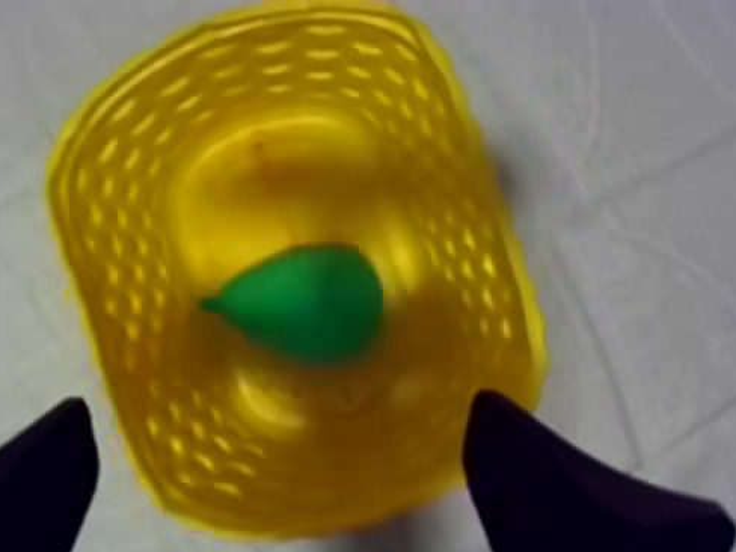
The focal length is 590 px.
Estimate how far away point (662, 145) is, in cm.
30.4
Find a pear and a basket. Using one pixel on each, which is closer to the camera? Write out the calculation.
Pear: pixel (302, 302), depth: about 26.8 cm
Basket: pixel (278, 136), depth: about 32.0 cm
Comparison: 26.8 < 32.0
Closer to the camera: pear
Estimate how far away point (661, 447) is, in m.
0.30
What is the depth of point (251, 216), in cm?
32.2
